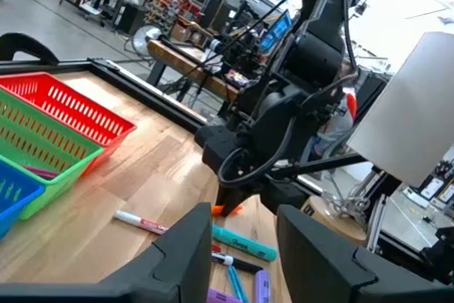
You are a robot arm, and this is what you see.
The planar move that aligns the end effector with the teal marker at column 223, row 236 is 0.3 inches to the left and 7.3 inches down.
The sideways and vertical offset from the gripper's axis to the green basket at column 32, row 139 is 8.9 inches to the left and 1.7 inches down.
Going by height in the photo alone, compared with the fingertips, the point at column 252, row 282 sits lower.
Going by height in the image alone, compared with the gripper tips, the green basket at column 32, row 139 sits higher.
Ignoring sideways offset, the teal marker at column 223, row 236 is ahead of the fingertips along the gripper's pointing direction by 11.2 inches.
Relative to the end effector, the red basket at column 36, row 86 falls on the left.
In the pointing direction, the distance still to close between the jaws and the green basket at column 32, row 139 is 10.1 inches.
